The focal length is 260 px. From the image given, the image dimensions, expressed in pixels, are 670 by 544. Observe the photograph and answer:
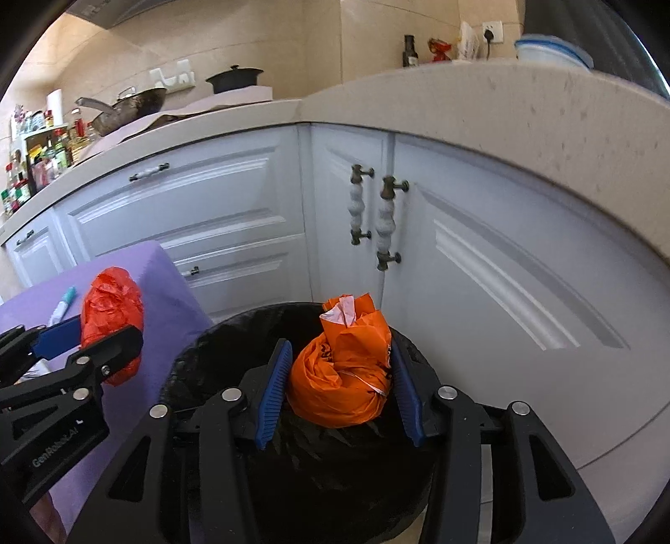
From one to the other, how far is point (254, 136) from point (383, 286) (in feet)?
1.535

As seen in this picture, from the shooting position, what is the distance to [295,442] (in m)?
0.307

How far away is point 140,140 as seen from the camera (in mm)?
402

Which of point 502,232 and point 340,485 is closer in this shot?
point 502,232

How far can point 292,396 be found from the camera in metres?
0.099

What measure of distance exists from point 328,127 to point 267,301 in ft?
1.900

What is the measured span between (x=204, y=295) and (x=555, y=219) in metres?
0.833

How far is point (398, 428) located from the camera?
0.850 ft

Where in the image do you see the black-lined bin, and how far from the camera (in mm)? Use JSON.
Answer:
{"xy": [201, 368], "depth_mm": 243}

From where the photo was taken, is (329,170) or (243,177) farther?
(243,177)

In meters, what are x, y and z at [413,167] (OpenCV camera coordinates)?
(0.077, -0.118, 0.239)

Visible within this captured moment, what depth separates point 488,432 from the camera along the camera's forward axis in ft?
0.194

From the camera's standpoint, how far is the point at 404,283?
316mm

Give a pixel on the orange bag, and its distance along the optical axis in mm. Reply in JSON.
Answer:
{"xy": [344, 377], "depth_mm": 96}

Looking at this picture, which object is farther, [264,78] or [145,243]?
[264,78]

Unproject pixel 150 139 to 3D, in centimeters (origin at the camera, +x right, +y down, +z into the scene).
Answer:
(-44.1, -33.5, 41.4)

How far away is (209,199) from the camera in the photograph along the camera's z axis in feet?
1.896

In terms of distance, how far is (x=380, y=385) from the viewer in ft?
0.314

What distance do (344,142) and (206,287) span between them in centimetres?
58.8
